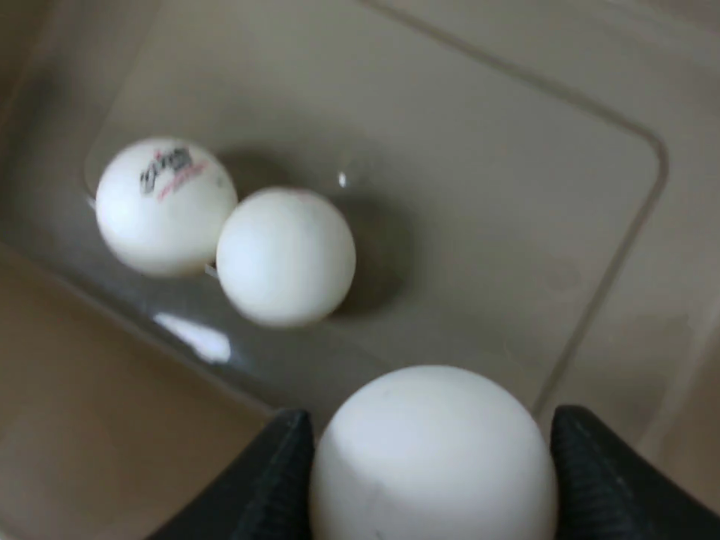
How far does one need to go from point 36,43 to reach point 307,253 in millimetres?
135

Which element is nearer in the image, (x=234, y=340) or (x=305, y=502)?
(x=305, y=502)

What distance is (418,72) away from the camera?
0.709 feet

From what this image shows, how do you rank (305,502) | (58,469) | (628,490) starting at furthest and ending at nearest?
(58,469)
(305,502)
(628,490)

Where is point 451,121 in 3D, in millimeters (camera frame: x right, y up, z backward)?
(29, 47, -212)

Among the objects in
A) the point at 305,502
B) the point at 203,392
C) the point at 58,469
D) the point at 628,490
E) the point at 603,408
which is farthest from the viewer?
the point at 203,392

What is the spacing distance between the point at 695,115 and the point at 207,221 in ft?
0.473

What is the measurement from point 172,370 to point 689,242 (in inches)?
6.47

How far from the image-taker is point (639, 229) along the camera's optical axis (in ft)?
0.646

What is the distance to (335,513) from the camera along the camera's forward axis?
9.7 cm

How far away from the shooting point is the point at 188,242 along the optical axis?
19.2 cm

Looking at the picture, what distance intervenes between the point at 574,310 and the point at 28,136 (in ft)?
0.635

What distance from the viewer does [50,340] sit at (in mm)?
210

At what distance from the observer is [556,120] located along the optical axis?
205mm

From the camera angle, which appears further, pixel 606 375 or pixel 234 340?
pixel 234 340

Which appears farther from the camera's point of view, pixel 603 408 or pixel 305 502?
pixel 603 408

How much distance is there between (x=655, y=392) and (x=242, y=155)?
0.148 meters

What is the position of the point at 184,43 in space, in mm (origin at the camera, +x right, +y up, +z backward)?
(-58, 76, -236)

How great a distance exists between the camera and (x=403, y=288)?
8.36 inches

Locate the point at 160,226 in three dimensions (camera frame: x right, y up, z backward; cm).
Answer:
(-5.4, 1.2, -19.0)

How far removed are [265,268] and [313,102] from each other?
68 millimetres

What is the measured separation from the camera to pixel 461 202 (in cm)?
21.0

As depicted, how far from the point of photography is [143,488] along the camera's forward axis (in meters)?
0.168
